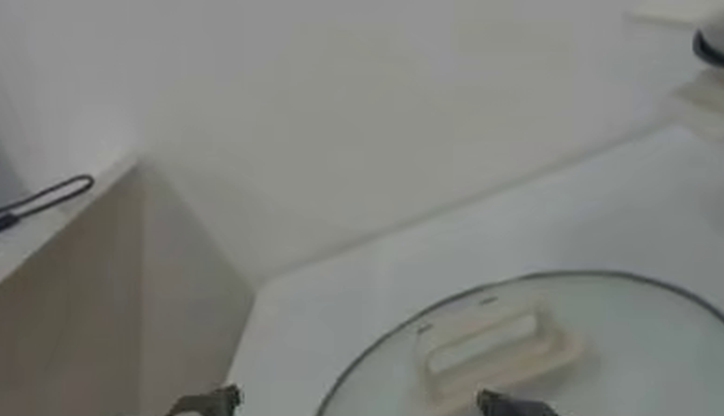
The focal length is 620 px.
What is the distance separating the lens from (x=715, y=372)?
1.124ft

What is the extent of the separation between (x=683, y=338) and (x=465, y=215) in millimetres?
308

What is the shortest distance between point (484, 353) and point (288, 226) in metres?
0.385

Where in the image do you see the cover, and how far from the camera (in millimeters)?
(558, 370), 393 millimeters

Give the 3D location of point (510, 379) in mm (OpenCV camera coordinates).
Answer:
(88, 102, 361)

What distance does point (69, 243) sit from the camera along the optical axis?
2.358ft

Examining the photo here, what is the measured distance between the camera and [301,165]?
0.685 m

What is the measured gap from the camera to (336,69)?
64.9 cm

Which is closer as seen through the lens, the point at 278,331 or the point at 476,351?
the point at 476,351

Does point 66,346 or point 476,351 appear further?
point 66,346

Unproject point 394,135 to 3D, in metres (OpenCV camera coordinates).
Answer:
(0.034, -0.077, 0.670)

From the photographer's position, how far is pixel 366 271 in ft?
2.097

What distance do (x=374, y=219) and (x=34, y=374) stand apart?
1.648 ft

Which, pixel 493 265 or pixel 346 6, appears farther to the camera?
pixel 346 6

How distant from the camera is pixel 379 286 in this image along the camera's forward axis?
597 millimetres

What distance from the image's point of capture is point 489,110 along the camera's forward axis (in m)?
0.659

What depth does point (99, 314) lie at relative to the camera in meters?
0.753

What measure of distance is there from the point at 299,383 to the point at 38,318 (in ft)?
1.449
